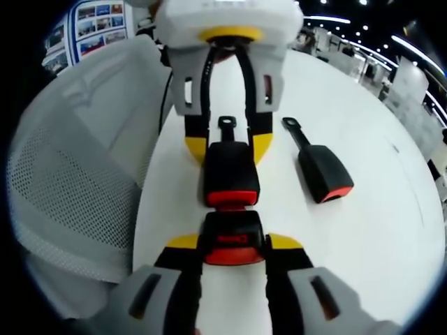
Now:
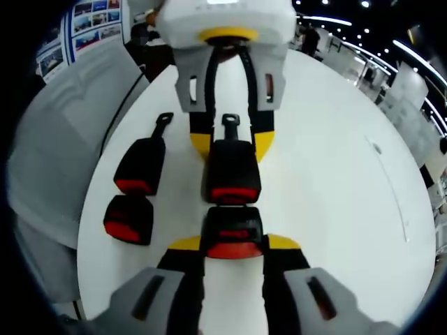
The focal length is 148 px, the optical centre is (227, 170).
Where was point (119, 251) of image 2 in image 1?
[217, 277]
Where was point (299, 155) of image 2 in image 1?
[352, 158]
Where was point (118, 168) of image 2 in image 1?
[209, 176]
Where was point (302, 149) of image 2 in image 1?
[352, 152]
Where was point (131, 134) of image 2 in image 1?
hidden
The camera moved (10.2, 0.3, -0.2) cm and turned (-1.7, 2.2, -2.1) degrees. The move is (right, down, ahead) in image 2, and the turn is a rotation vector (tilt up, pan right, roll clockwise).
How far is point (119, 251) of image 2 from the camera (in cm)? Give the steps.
In image 1: (217, 277)
Lens distortion: too large to triangulate
Estimated depth: about 11.1 cm
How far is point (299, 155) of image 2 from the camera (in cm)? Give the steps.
In image 1: (352, 158)
Lens distortion: too large to triangulate
Estimated depth: about 19.7 cm
